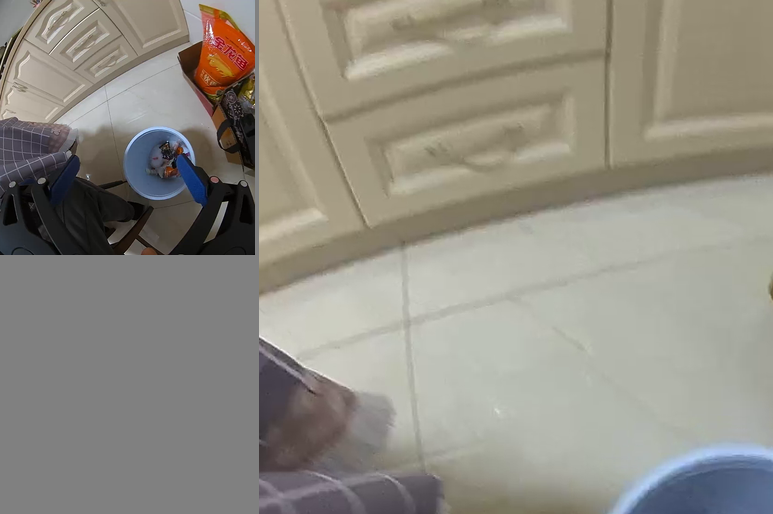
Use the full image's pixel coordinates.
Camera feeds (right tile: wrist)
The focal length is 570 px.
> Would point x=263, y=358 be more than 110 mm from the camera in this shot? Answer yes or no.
yes
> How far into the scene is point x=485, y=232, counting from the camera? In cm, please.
100.0 cm
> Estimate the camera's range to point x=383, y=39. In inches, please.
27.7 in
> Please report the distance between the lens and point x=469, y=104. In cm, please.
80.6 cm
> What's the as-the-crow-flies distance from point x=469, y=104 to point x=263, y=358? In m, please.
0.613 m
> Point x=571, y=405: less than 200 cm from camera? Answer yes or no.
yes
